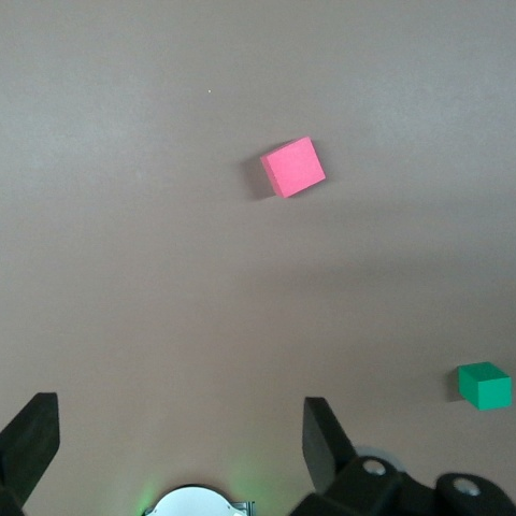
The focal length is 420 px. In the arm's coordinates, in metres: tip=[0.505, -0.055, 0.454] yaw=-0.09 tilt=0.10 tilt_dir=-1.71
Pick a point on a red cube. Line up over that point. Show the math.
Red cube: at (292, 166)
Going straight down, the gripper lands at: (202, 246)
Gap right in the picture ~ 0.120 m
Gap up in the picture ~ 0.110 m
Picture right, in the arm's axes = (cos(yaw), sin(yaw)) = (cos(-0.09), sin(-0.09)) = (0.996, -0.090)
Picture up, in the arm's axes = (-sin(yaw), cos(yaw)) = (0.090, 0.996)
Move = gap right * picture right + gap up * picture up = 0.120 * (0.996, -0.090) + 0.110 * (0.090, 0.996) = (0.129, 0.099) m
Goal = tip + move = (0.505, -0.055) + (0.129, 0.099) = (0.634, 0.044) m
Length of the move = sqrt(0.129**2 + 0.099**2) = 0.163 m
Lined up before the move (within 0.02 m)? 0.163 >= 0.02, so no
